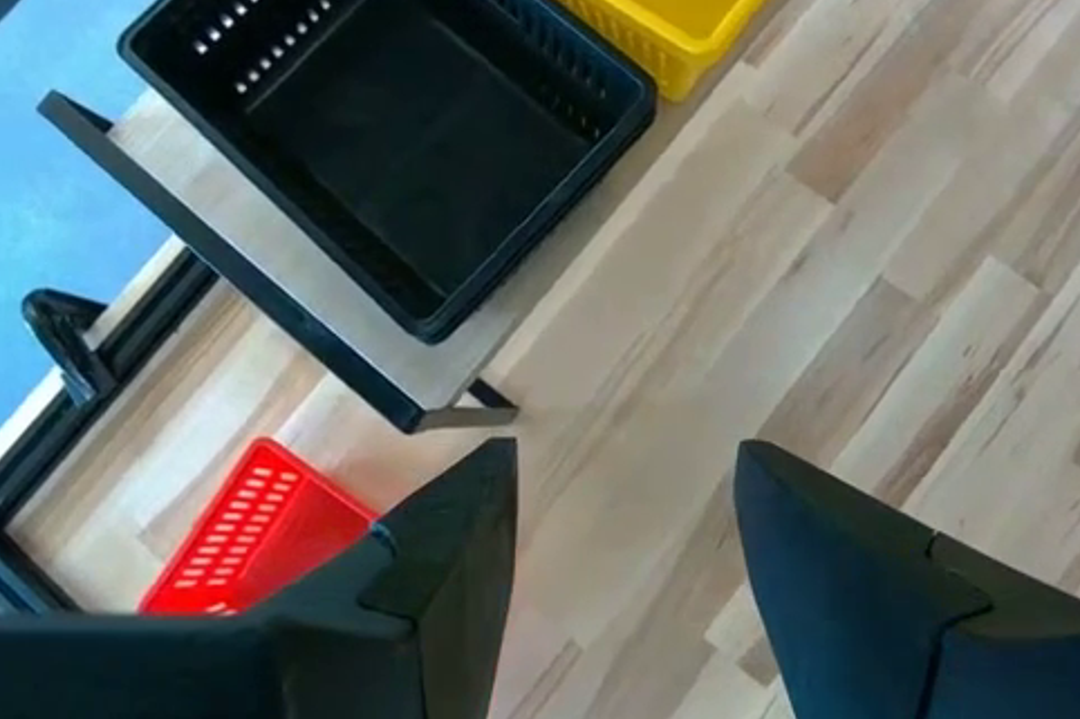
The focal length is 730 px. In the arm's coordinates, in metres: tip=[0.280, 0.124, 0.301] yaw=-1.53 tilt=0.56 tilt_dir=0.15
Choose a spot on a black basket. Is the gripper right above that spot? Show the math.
Black basket: pixel (406, 95)
Going straight down, the gripper lands at: (632, 493)
Offset right in the image ≈ -0.088 m
Offset up in the image ≈ 0.156 m
Image right, in the arm's axes = (cos(yaw), sin(yaw)) = (cos(-1.53), sin(-1.53)) = (0.041, -0.999)
Image up, in the arm's axes = (-sin(yaw), cos(yaw)) = (0.999, 0.041)
Move = offset right * image right + offset up * image up = -0.088 * (0.041, -0.999) + 0.156 * (0.999, 0.041) = (0.152, 0.094) m
New position = tip + move = (0.280, 0.124) + (0.152, 0.094) = (0.432, 0.218) m
Distance to move = sqrt(0.152^2 + 0.094^2) = 0.179 m
Lined up (within 0.02 m)? 0.179 >= 0.02, so no
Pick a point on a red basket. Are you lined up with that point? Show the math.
Red basket: pixel (283, 520)
Going straight down, the gripper lands at: (632, 493)
Offset right in the image ≈ -0.206 m
Offset up in the image ≈ -0.015 m
Image right, in the arm's axes = (cos(yaw), sin(yaw)) = (cos(-1.53), sin(-1.53)) = (0.041, -0.999)
Image up, in the arm's axes = (-sin(yaw), cos(yaw)) = (0.999, 0.041)
Move = offset right * image right + offset up * image up = -0.206 * (0.041, -0.999) + (-0.015) * (0.999, 0.041) = (-0.023, 0.205) m
New position = tip + move = (0.280, 0.124) + (-0.023, 0.205) = (0.257, 0.329) m
Distance to move = sqrt((-0.023)^2 + 0.205^2) = 0.206 m
Lined up (within 0.02 m)? 0.206 >= 0.02, so no
